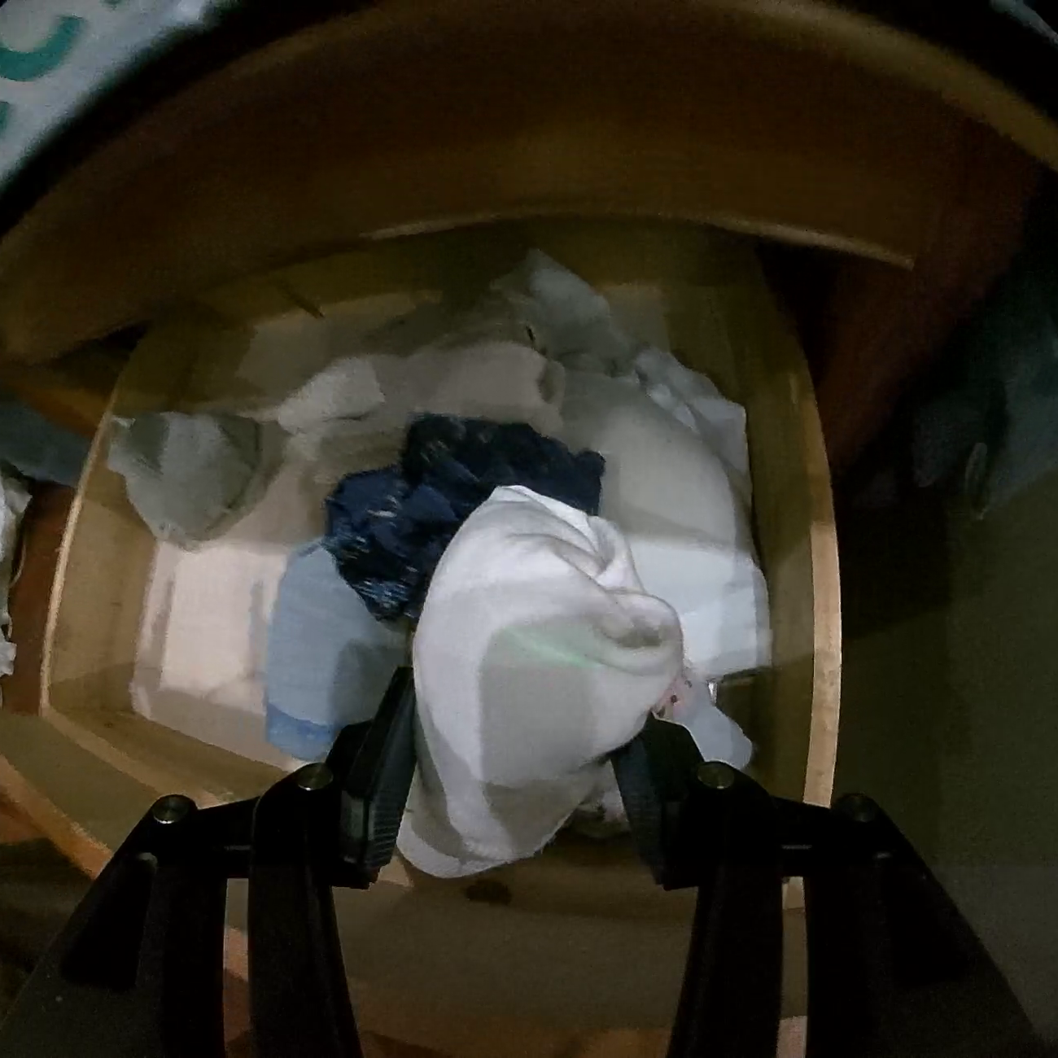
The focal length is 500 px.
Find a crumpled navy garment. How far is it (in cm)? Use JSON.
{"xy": [451, 504], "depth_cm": 14.3}
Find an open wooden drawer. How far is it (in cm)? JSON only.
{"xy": [817, 520], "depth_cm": 14.1}
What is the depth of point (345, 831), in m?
0.069
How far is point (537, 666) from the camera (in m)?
0.092
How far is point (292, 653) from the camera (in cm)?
18.8
